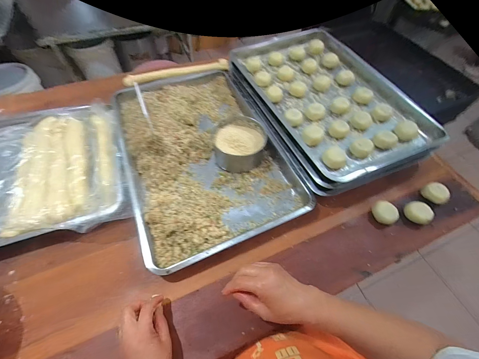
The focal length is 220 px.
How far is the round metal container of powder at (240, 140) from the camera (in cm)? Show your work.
Endpoints: (239, 115), (239, 173)
Actual span: about 16.0 cm
Apparent span = 173 - 115 = 58 px
Distance from the camera = focal length * actual span / apparent span = 220 * 16.0 / 58 = 60.7 cm
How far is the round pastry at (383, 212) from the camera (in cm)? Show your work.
Endpoints: (371, 212), (399, 212)
Actual span: about 6.8 cm
Apparent span = 399 - 371 = 28 px
Distance from the camera = focal length * actual span / apparent span = 220 * 6.8 / 28 = 53.4 cm
